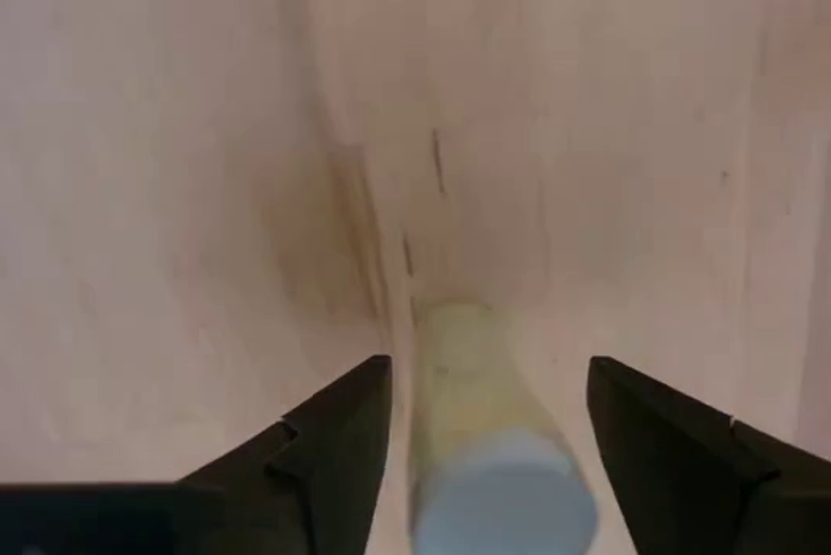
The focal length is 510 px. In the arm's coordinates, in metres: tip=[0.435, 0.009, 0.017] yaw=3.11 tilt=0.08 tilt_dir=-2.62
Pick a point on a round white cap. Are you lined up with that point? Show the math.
Round white cap: at (488, 459)
Spot straight below the gripper: (497, 375)
Gap right in the picture ~ -0.008 m
Gap up in the picture ~ 0.012 m (measured parallel to the ground, though from here the point appears below the landing spot)
Picture right, in the arm's axes = (cos(yaw), sin(yaw)) = (cos(3.11), sin(3.11)) = (-1.000, 0.032)
Picture up, in the arm's axes = (-sin(yaw), cos(yaw)) = (-0.032, -1.000)
Move = gap right * picture right + gap up * picture up = -0.008 * (-1.000, 0.032) + 0.012 * (-0.032, -1.000) = (0.008, -0.012) m
Target = tip + move = (0.435, 0.009) + (0.008, -0.012) = (0.443, -0.003) m
Distance to move = sqrt(0.008**2 + (-0.012)**2) = 0.014 m
Lined up (within 0.02 m)? 0.014 < 0.02, so yes
